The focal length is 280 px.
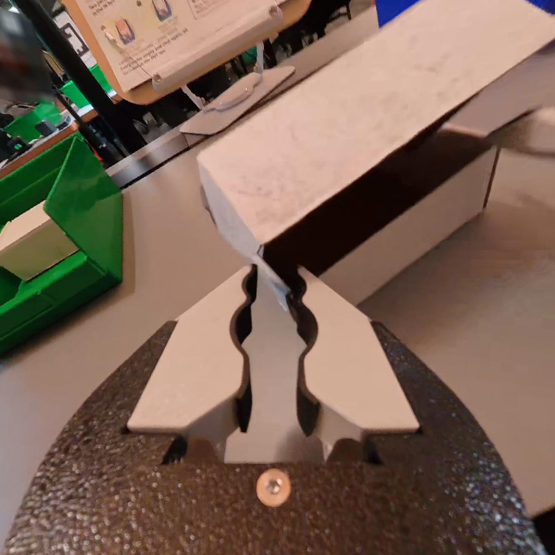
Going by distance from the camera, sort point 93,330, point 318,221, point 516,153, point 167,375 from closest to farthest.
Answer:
point 167,375 < point 318,221 < point 516,153 < point 93,330

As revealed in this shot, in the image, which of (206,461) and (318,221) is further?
(318,221)

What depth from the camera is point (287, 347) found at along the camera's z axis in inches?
7.49

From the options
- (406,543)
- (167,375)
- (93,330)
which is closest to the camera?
(406,543)

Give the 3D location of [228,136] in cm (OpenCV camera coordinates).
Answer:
(-2.1, -5.8, 12.1)

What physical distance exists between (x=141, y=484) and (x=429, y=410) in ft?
0.212

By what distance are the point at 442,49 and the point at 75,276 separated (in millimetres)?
331

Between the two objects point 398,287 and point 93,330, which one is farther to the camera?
point 93,330

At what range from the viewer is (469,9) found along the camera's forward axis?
0.126 meters

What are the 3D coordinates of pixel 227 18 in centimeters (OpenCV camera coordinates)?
(-7.3, -36.8, 42.8)

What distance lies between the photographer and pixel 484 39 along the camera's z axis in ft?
0.396

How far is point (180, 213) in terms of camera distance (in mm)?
377

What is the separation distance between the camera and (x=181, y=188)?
426 mm

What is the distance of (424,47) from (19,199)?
59.3 cm

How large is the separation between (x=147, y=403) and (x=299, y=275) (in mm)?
78

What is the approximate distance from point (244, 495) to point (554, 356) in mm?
165

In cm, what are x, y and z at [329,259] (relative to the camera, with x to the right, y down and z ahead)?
(2.9, -0.9, 15.5)

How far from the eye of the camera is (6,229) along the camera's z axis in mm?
427

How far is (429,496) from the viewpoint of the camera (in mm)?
47

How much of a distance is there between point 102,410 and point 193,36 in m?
0.536

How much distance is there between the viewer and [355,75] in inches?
4.84

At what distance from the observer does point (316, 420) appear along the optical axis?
0.226ft

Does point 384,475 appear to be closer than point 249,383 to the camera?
Yes
